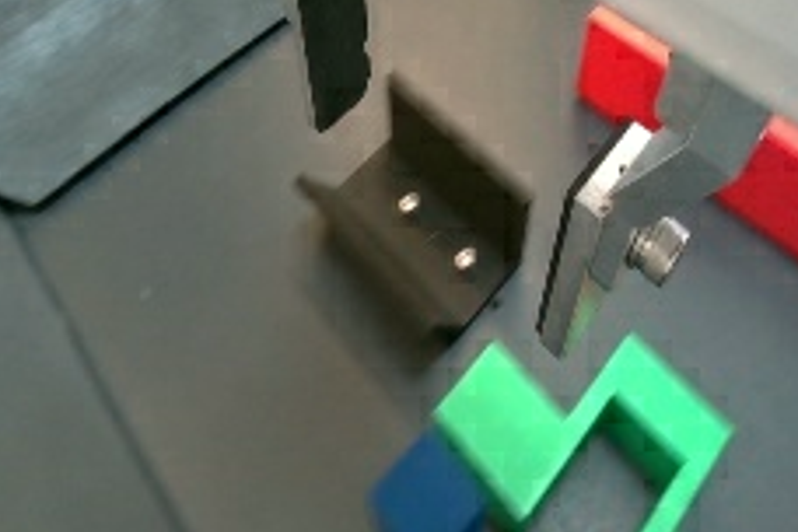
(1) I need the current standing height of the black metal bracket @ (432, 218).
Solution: 45mm
